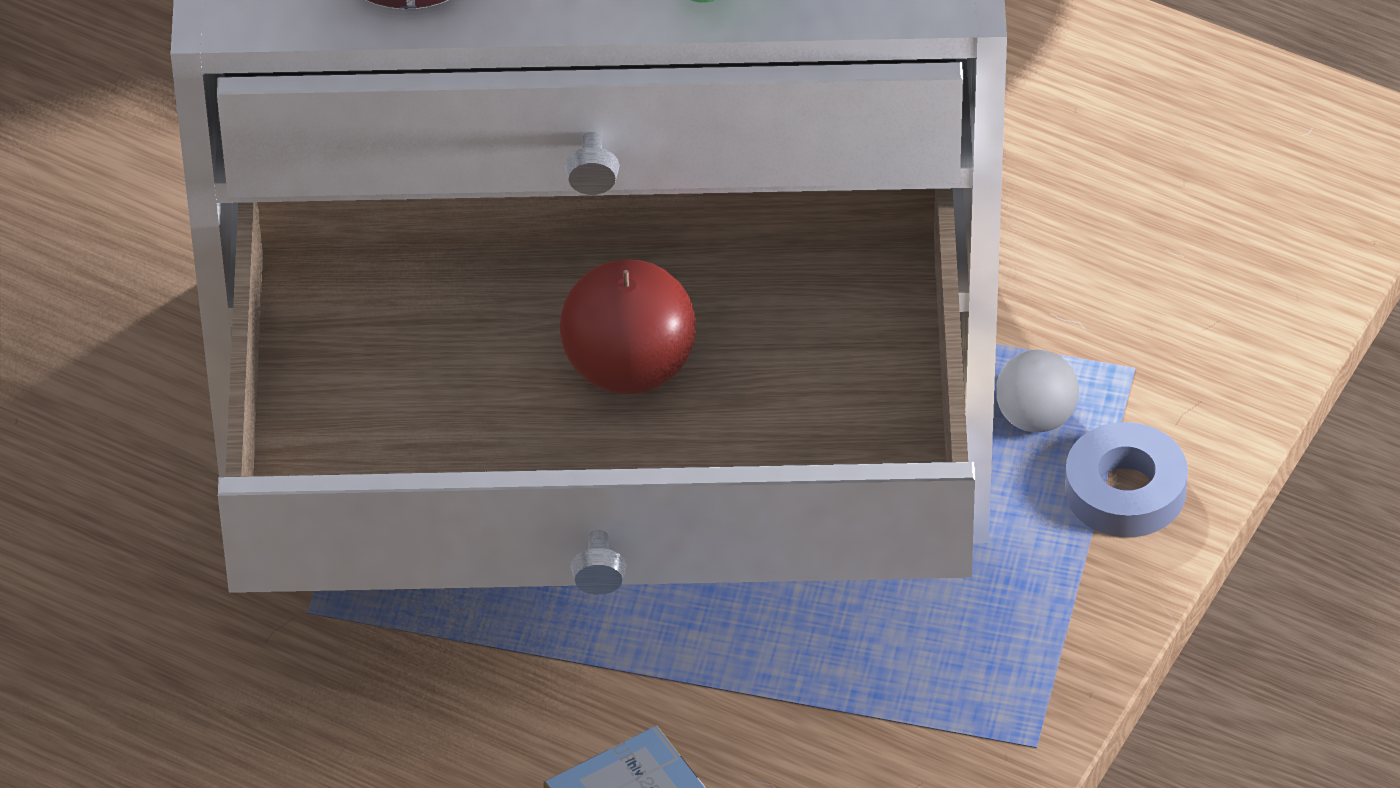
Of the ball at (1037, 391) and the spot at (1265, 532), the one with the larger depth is the spot at (1265, 532).
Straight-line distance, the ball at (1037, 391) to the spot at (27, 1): 2.3 feet.
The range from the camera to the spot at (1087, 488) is 11.0 feet.
